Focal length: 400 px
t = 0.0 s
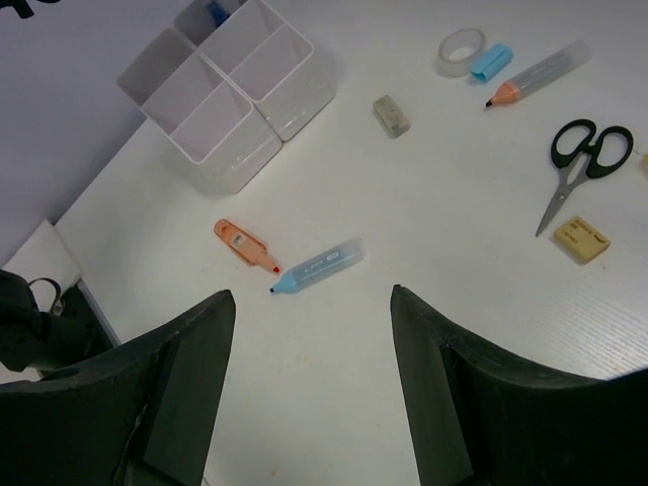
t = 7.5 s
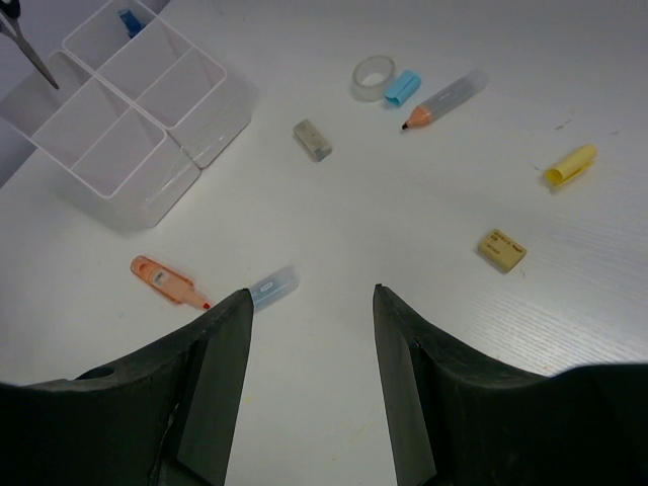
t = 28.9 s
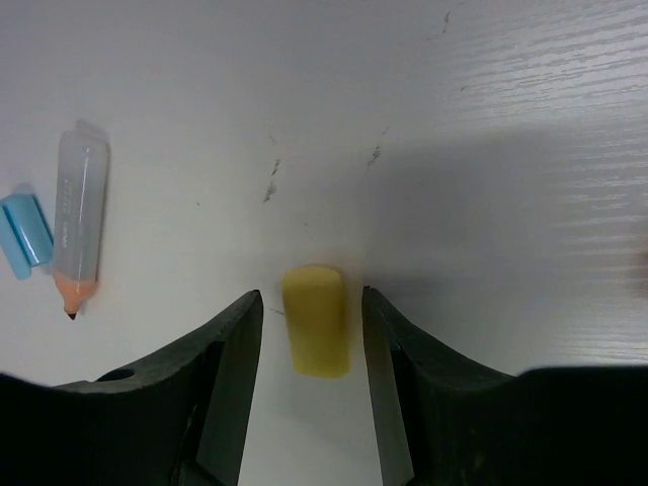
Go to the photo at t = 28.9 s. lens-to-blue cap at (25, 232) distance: 0.213 m
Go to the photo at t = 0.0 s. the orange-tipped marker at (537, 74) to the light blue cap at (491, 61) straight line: 0.047 m
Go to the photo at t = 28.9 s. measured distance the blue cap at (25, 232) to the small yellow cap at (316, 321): 0.175 m
